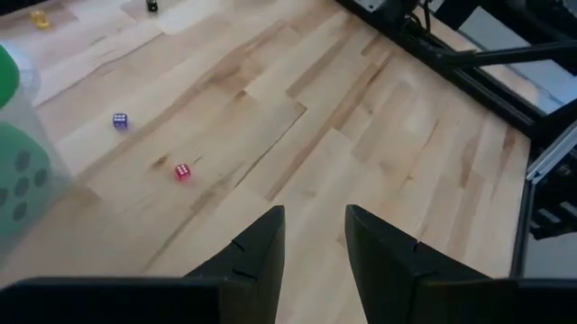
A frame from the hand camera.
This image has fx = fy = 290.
Question: Which way should a virtual pan shift the view, left or right, so that the small purple die at [121, 117] drifts toward the edge?
Answer: right

Question: Swinging the camera left or right: which one points it more at the tiny red die at [183, 174]?
Answer: left

Question: Which image half, right or left, should the arm drop a lid in so it shares a side with the tiny red die at [183, 174]?
Answer: left

Question: Between saying the small purple die at [121, 117] is on the photo's right and saying it is on the photo's left, which is the mistake, the first or the second?
Answer: the first

